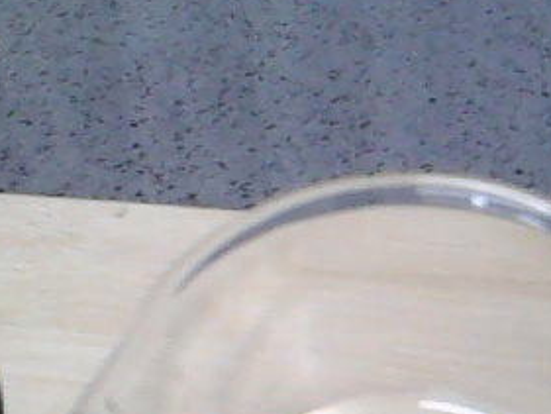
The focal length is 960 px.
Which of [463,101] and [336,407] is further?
[463,101]

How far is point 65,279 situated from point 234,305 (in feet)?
0.147

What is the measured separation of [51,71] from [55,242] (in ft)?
0.354

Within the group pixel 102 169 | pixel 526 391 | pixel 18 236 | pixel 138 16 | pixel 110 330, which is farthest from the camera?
pixel 138 16

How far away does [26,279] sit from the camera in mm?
188

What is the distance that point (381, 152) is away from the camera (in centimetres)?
24.1

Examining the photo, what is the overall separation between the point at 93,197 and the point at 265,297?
9.1 centimetres

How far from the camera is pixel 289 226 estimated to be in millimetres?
174

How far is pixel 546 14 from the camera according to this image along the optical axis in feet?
0.941

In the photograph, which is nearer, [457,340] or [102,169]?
[457,340]

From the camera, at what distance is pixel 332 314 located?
160 millimetres

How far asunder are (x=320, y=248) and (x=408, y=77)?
0.110 metres

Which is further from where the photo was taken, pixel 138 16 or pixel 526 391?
pixel 138 16

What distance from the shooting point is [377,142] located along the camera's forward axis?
24.5 cm

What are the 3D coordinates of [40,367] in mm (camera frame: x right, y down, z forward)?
(-40, 28, 170)

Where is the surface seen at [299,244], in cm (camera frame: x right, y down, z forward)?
(0.4, 0.7, 17.2)

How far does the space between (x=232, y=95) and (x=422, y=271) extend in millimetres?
115

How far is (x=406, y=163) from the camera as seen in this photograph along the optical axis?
9.31 inches

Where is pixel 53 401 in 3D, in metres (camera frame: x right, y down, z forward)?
(-0.037, 0.032, 0.164)

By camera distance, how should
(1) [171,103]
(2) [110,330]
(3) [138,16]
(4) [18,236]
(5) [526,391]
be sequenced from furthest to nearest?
1. (3) [138,16]
2. (1) [171,103]
3. (4) [18,236]
4. (2) [110,330]
5. (5) [526,391]

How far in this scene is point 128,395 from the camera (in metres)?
0.145

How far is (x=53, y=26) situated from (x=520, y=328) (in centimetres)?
20.7

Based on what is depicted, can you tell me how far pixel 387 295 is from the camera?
16.4cm
